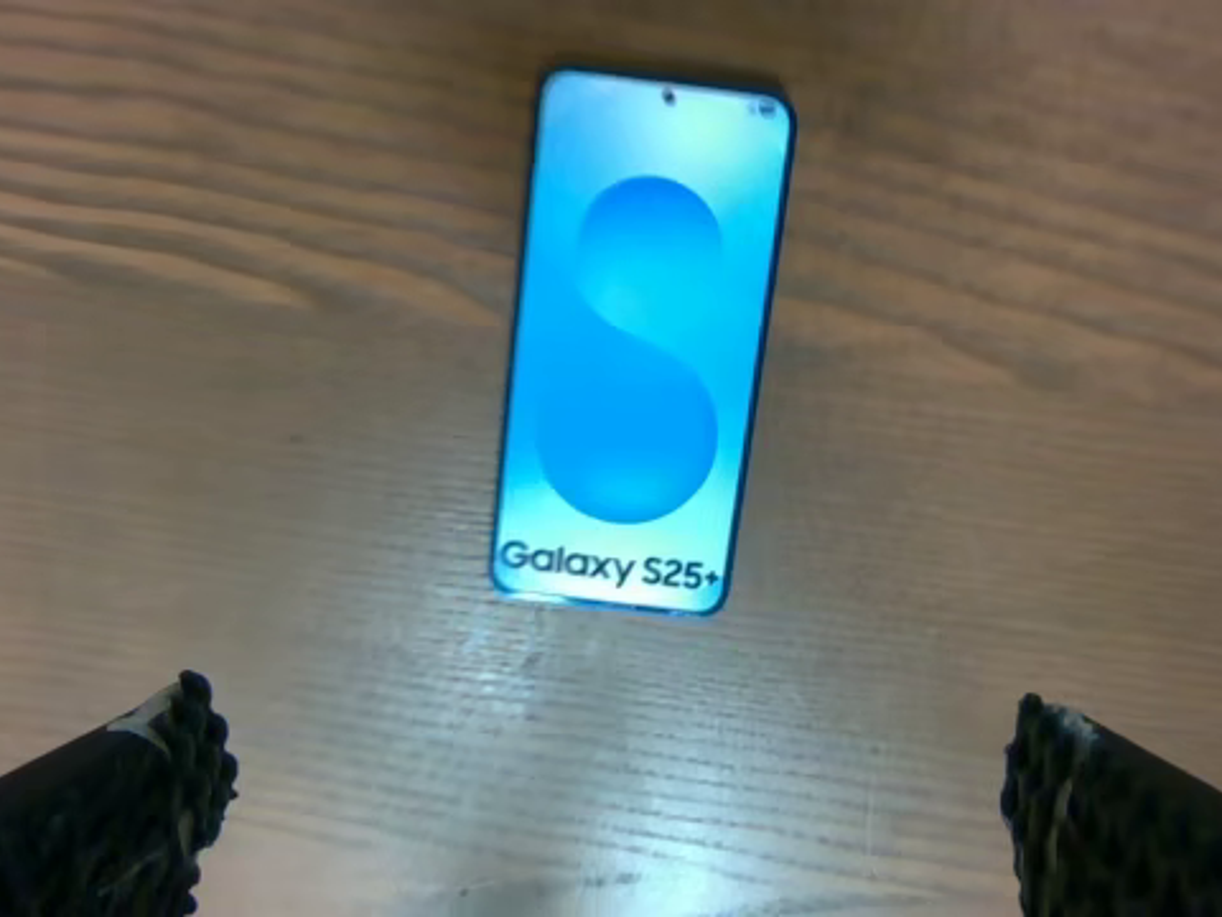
(1) Any idea how wide the phone at x=663, y=151 is? In metres, please. A rough figure will do.
Solution: 0.07
(2) Can you estimate how long the phone at x=663, y=151 is? In metres, please. A rough figure will do.
Solution: 0.16
(3) How far is the phone at x=663, y=151 from me, looking through this camera? In metres, please. A rough figure will do.
Solution: 0.24
